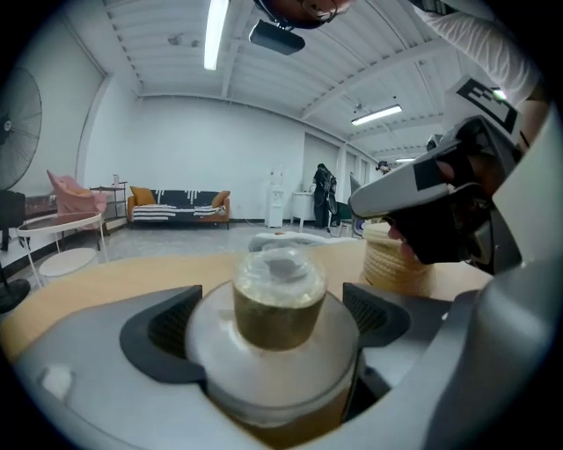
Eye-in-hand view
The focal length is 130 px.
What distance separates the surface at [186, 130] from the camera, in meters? About 2.055 meters.
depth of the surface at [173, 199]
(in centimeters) I'd say 217.1 centimeters.
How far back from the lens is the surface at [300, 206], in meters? About 3.232 meters.
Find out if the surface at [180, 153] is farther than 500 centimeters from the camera No
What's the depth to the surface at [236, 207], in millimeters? The surface at [236, 207] sits about 2860 millimeters away.
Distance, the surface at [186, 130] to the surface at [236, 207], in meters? Estimated: 1.988 meters.
